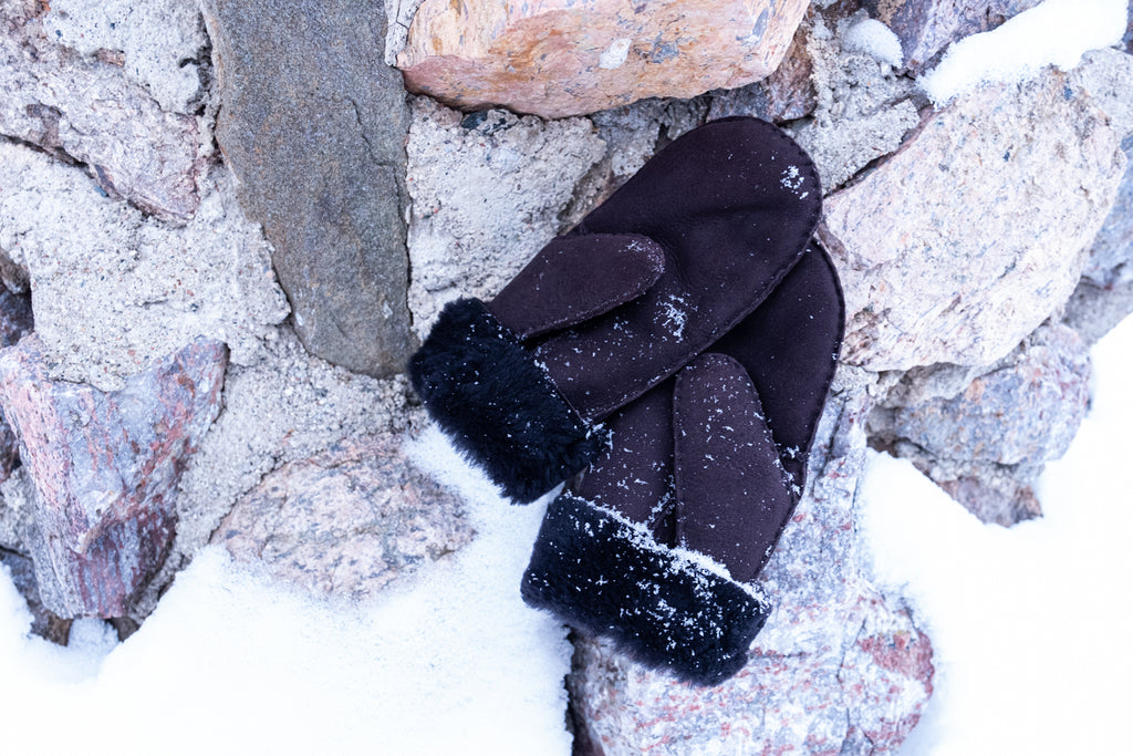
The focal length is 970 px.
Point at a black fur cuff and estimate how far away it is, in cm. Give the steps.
Location: (641, 593)
Opposite edges: (538, 538), (747, 650)
Size in the image = sqrt((747 - 538)^2 + (650 - 538)^2) = 237 px
Actual size: about 13.6 cm
Distance from the camera = focal length * actual size / size in the image = 970 * 13.6 / 237 = 55.7 cm
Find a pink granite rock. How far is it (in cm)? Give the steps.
Location: (345, 520)
Opposite edges: (217, 529), (464, 511)
Size in the image = sqrt((464 - 217)^2 + (529 - 511)^2) = 248 px
Actual size: about 15.8 cm
Distance from the camera = focal length * actual size / size in the image = 970 * 15.8 / 248 = 61.8 cm
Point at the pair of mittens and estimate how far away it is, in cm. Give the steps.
Location: (664, 385)
Opposite edges: (605, 634), (714, 123)
Size in the image = sqrt((714 - 605)^2 + (634 - 123)^2) = 522 px
Actual size: about 31.1 cm
Distance from the camera = focal length * actual size / size in the image = 970 * 31.1 / 522 = 57.8 cm
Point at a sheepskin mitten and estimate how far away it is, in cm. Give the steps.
Location: (696, 492)
Opposite edges: (611, 639), (829, 261)
Size in the image = sqrt((829 - 611)^2 + (639 - 261)^2) = 436 px
Actual size: about 26.0 cm
Distance from the camera = focal length * actual size / size in the image = 970 * 26.0 / 436 = 57.8 cm
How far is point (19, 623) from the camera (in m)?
0.637
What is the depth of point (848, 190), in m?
0.604
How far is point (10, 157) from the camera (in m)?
0.560
